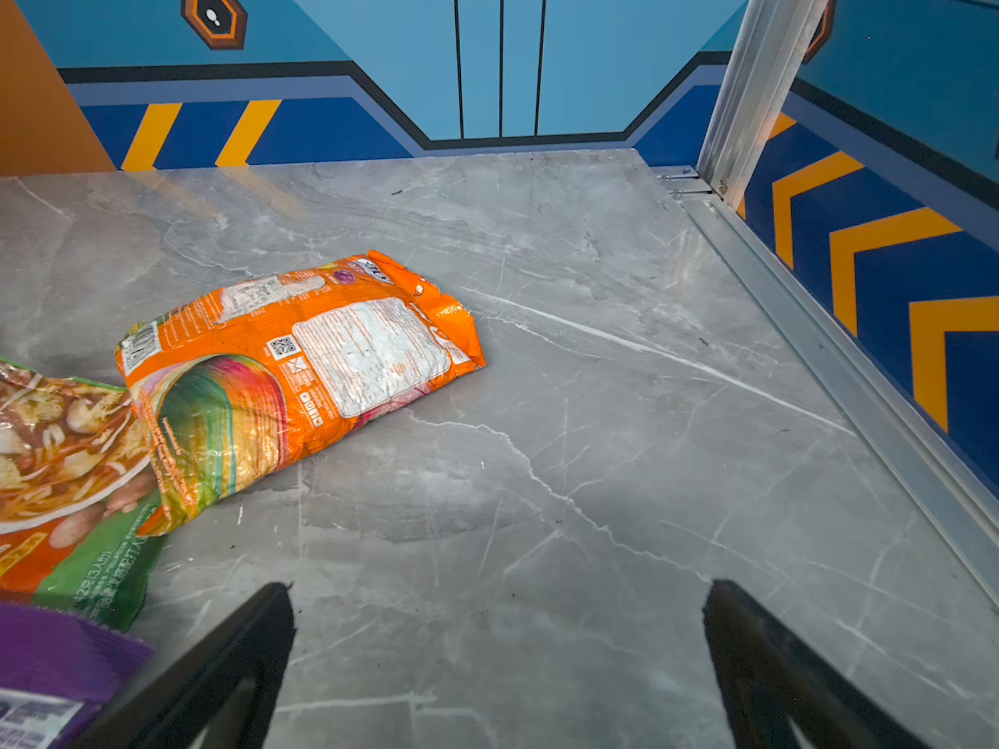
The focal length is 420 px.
### If the image is split into two equal columns numbered 0 and 1 from the right, which holds the purple plastic packet at <18, 672>, column 0 or column 1?
column 1

### Reading the image line by line, starting at the top like a page of text, which of the green packet at <34, 485> or the purple plastic packet at <18, 672> comes earlier?
the green packet

### Which of the green packet at <34, 485> or the purple plastic packet at <18, 672> has the larger y coordinate if y increases upward in the image?
the green packet

